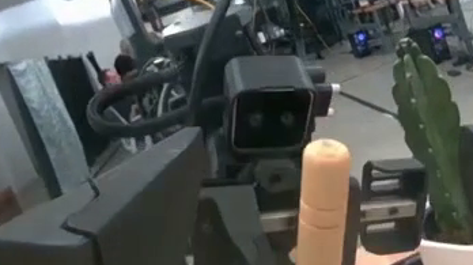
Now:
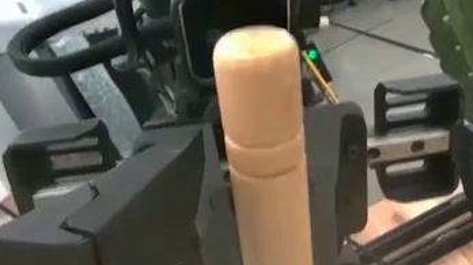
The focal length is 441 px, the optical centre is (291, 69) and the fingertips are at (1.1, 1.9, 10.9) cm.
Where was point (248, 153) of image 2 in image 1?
[316, 213]
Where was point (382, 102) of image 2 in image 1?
[369, 176]
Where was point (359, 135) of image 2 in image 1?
[355, 203]
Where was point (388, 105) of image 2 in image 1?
[373, 178]
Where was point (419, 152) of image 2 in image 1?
[393, 216]
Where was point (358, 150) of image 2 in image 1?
[355, 211]
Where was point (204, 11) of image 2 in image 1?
[252, 102]
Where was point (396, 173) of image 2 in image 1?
[373, 231]
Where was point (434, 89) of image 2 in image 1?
[407, 169]
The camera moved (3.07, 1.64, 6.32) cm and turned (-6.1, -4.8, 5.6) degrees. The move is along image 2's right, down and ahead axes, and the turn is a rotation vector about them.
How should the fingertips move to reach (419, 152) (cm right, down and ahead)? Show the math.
In image 1: (393, 216)
Lens distortion: small
Without the rotation = (393, 216) rotated by (6.1, 4.8, -5.6) degrees = (441, 156)
Shift in x = 441 − 419 = 22 px
Pixels from centre = 441 − 291 = 150 px
Depth = (focal length × move right − pixels from centre × move ahead) ÷ shift = (441 × 3.07 − 150 × 6.32) ÷ 22 = (1353.87 − 948) ÷ 22 = 405.87 ÷ 22 = 18.4 cm
Right of the camera = (x − centre x) × depth ÷ focal length = (419 − 291) × 18.4 ÷ 441 = 5.3 cm
Down from the camera = (y − centre y) × depth ÷ focal length = (152 − 69) × 18.4 ÷ 441 = 3.5 cm
Offset = (right, down, depth) − fingertips = (5.3, 3.5, 18.4) − (1.1, 1.9, 10.9) = (4.2, 1.6, 7.5) cm
Would closing now pinch that exact spot? no
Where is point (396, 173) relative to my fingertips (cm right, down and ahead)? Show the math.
In image 1: (373, 231)
Lens distortion: small
Without the rotation = (373, 231) rotated by (6.1, 4.8, -5.6) degrees = (422, 172)
Shift in x = 422 − 396 = 26 px
Pixels from centre = 422 − 291 = 131 px
Depth = (focal length × move right − pixels from centre × move ahead) ÷ shift = (441 × 3.07 − 131 × 6.32) ÷ 26 = (1353.87 − 827.92) ÷ 26 = 525.95 ÷ 26 = 20.2 cm
Right of the camera = (x − centre x) × depth ÷ focal length = (396 − 291) × 20.2 ÷ 441 = 4.8 cm
Down from the camera = (y − centre y) × depth ÷ focal length = (173 − 69) × 20.2 ÷ 441 = 4.8 cm
Offset = (right, down, depth) − fingertips = (4.8, 4.8, 20.2) − (1.1, 1.9, 10.9) = (3.7, 2.9, 9.3) cm
Would closing now pinch that exact spot? no
